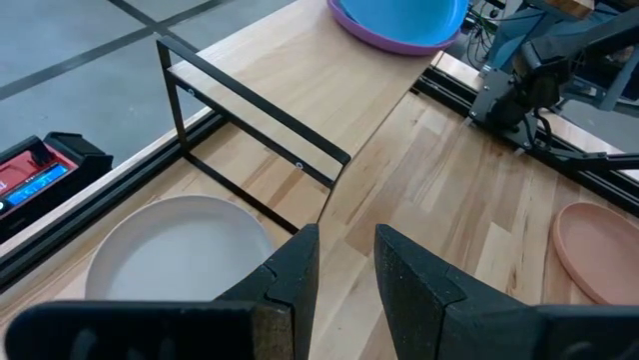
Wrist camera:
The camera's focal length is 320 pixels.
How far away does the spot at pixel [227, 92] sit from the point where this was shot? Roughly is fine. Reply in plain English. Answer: Measured from the camera, the spot at pixel [227, 92] is 0.31 m away.
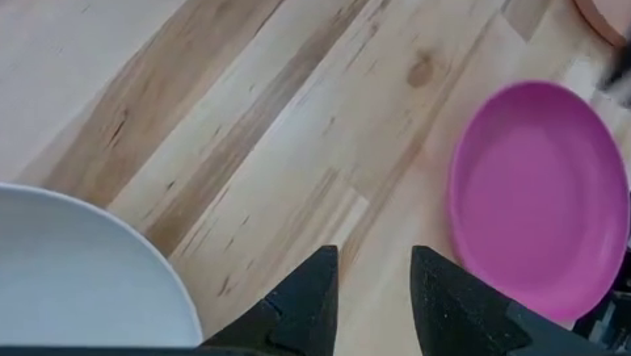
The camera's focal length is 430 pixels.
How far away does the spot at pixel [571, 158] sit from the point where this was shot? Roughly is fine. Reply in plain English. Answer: Measured from the camera, the spot at pixel [571, 158] is 0.37 m away.
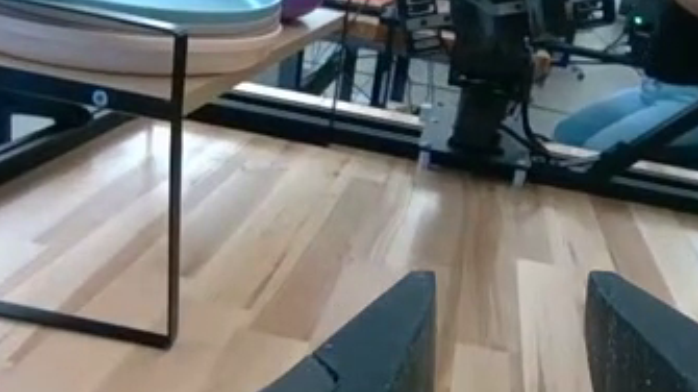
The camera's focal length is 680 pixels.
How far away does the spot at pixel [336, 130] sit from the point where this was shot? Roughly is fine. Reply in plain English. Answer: Measured from the camera, the spot at pixel [336, 130] is 0.78 m away.
